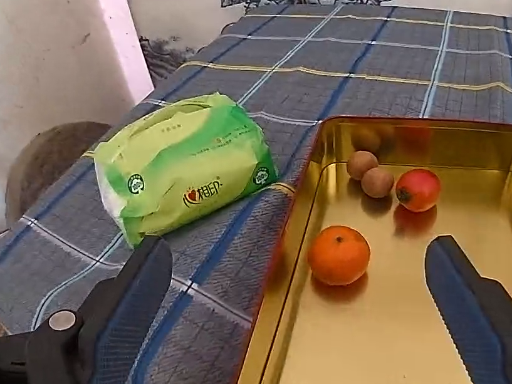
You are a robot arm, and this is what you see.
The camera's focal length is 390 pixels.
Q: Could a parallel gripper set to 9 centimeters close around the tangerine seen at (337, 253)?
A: Yes.
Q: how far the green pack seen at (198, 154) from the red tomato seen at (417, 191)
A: 16.2 centimeters.
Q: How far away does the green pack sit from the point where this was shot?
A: 28.2 centimeters.
